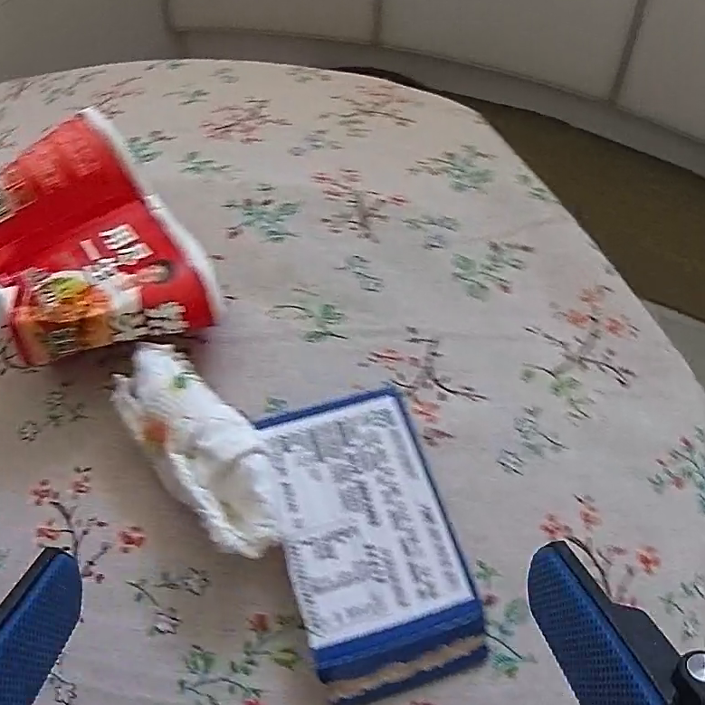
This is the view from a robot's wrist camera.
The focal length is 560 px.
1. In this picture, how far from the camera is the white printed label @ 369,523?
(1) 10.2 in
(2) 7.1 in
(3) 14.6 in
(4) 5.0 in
2
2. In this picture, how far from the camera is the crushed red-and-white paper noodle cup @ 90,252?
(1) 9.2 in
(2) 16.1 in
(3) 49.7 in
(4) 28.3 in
1
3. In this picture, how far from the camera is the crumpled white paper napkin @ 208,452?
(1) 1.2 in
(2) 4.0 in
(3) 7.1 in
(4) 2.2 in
3
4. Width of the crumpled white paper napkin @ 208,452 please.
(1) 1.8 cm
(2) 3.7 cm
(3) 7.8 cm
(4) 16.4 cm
2
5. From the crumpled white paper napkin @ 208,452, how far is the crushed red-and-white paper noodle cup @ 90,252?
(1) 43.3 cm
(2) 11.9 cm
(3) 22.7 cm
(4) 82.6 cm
2
